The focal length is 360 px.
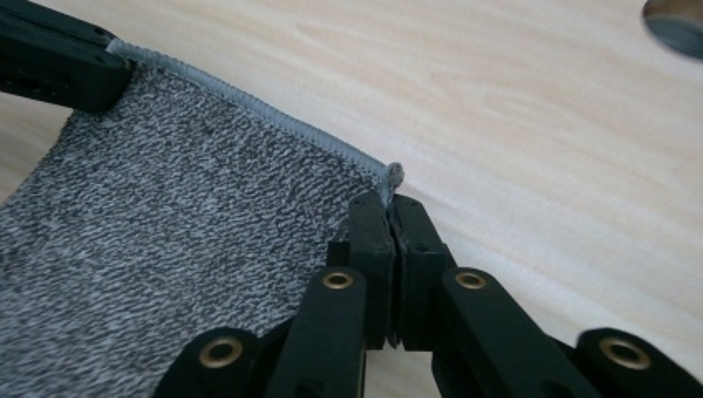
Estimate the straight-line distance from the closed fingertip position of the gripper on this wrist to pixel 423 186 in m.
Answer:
0.038

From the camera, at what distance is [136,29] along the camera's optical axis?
0.618 ft

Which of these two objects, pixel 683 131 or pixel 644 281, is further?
pixel 683 131

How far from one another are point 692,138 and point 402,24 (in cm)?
13.4

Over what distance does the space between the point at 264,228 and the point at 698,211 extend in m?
0.158

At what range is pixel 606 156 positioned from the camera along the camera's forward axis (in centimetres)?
14.4

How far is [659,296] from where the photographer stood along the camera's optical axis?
122 millimetres

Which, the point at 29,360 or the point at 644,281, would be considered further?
the point at 644,281

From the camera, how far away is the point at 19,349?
95mm

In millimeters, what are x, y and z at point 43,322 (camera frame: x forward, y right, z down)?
(97, -84, 34)

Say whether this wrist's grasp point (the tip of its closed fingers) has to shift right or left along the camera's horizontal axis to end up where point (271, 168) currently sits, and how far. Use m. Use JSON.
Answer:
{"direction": "left", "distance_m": 0.036}

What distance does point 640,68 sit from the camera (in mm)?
161

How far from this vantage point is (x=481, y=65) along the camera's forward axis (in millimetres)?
166

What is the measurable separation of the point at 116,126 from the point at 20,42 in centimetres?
4.6

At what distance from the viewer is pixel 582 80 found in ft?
0.526

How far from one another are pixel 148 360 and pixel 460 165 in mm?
124

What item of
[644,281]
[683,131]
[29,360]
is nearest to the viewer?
[29,360]

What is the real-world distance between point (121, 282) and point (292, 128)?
0.071 metres

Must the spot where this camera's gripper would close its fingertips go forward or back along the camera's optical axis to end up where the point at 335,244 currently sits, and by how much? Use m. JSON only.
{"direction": "back", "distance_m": 0.025}

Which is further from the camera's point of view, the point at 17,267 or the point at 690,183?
the point at 690,183

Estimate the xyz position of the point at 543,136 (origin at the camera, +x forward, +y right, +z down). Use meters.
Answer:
(0.149, 0.080, -0.026)

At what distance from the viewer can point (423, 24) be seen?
0.587 ft

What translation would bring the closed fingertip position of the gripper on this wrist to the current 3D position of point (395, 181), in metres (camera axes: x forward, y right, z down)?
(0.001, 0.005, -0.012)

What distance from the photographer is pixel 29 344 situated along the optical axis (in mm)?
95

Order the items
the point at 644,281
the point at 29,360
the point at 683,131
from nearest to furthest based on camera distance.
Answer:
the point at 29,360
the point at 644,281
the point at 683,131

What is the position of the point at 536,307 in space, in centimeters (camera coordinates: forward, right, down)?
(12.2, 6.3, 3.7)

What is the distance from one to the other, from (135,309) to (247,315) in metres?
0.032
